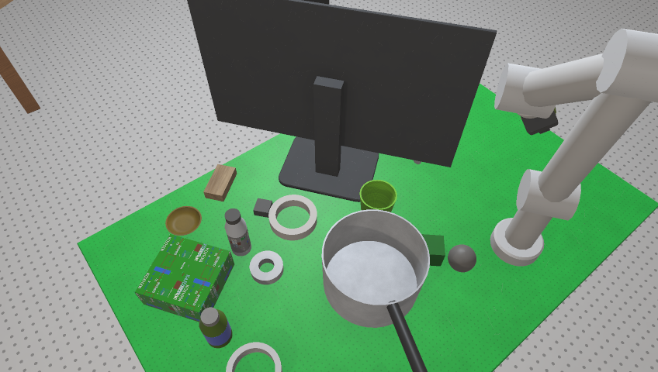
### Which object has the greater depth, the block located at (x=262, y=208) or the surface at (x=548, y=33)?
The more distant is the surface at (x=548, y=33).

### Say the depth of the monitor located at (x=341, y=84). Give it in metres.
It's 0.891 metres away.

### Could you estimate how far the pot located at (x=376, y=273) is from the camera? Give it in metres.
It's about 0.951 metres away.

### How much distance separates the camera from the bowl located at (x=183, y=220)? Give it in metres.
Its depth is about 1.025 metres.

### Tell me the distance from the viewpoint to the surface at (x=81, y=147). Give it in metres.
Its depth is about 1.967 metres.

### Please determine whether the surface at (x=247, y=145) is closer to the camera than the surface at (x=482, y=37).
No.

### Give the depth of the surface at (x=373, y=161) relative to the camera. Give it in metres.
Its depth is about 1.127 metres.

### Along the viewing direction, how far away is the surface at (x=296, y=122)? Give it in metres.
About 1.027 metres from the camera.

